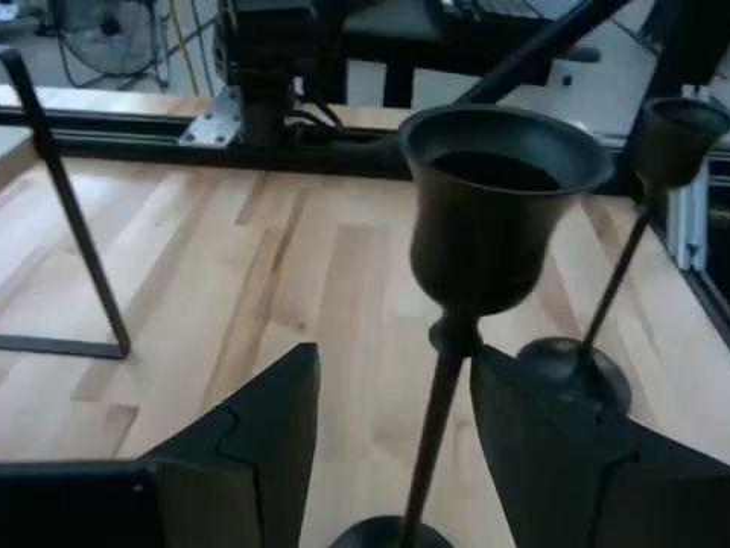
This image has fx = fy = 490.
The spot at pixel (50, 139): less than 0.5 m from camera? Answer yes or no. Yes
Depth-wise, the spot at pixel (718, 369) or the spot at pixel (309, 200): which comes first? The spot at pixel (718, 369)
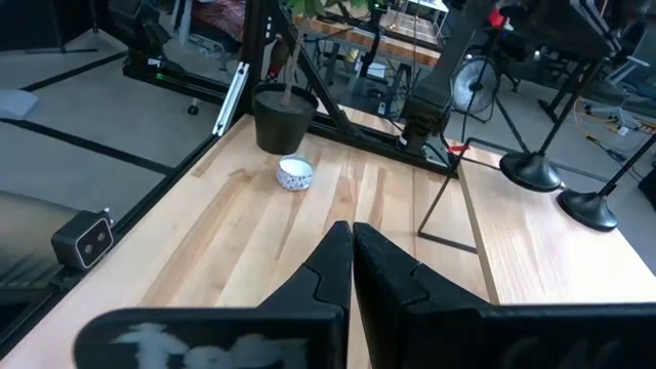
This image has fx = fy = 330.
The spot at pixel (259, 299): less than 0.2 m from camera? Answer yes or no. No
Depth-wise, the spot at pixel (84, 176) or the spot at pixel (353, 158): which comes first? The spot at pixel (353, 158)
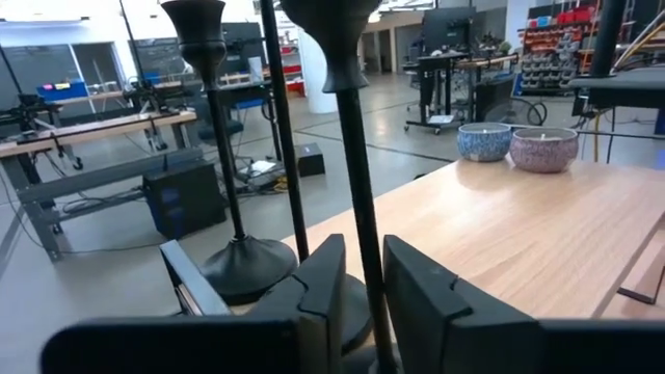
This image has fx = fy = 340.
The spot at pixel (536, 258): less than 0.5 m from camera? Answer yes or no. Yes
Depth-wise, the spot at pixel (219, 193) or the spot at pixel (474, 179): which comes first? The spot at pixel (474, 179)
